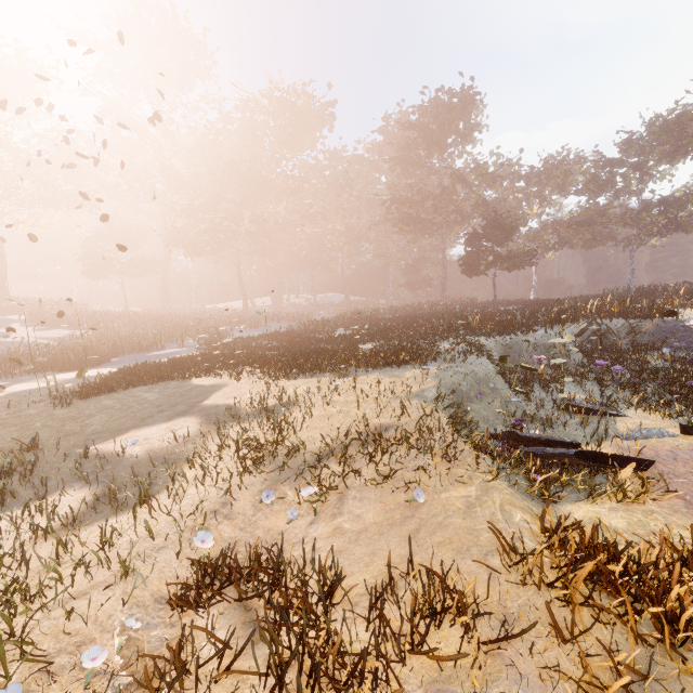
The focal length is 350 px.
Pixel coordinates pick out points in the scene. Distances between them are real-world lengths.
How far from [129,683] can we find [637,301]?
1106 inches

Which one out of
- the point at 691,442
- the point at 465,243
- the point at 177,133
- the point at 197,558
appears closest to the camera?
the point at 197,558

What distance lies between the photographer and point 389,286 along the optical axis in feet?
241

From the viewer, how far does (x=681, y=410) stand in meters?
7.53

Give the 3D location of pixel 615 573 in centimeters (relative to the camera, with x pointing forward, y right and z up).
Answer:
(351, 273, -230)

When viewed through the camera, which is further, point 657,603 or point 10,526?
point 10,526

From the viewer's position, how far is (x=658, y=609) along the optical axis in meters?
2.73

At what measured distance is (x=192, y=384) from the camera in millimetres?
11562

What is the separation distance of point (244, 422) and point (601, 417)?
769 centimetres

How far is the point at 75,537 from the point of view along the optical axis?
4.67 m

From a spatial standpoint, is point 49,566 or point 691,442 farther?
point 691,442

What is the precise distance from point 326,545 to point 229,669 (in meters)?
1.77

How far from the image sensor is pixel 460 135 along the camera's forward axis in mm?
44531

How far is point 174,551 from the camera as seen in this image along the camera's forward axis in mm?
4160

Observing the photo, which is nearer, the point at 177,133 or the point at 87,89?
the point at 87,89

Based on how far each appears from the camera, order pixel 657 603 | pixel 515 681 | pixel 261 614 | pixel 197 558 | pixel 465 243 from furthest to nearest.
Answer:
pixel 465 243 → pixel 197 558 → pixel 261 614 → pixel 657 603 → pixel 515 681

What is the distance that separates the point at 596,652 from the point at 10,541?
7007mm

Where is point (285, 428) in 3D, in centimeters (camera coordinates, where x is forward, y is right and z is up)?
(669, -118, -158)

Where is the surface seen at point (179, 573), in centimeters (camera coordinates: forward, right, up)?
(411, -199, -269)

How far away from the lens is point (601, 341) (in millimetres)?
15023

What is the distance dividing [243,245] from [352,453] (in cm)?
6524

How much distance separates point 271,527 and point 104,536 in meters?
2.01

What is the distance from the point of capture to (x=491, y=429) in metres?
8.10
